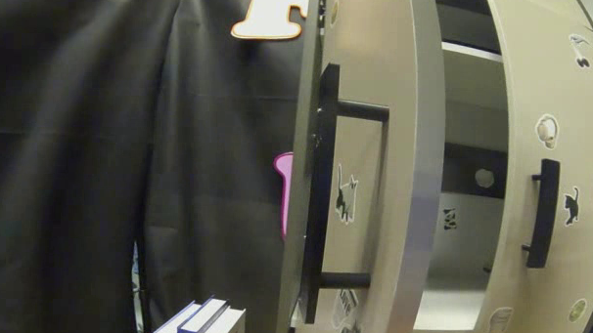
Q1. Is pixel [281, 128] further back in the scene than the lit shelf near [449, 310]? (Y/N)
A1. Y

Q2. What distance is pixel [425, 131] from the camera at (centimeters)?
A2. 12.1 centimeters

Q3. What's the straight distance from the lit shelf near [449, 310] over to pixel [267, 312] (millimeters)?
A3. 462 millimeters

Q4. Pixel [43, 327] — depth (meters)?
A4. 0.330 meters

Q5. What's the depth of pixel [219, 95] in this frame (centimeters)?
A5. 73.6 centimeters

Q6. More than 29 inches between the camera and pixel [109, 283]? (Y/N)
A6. N

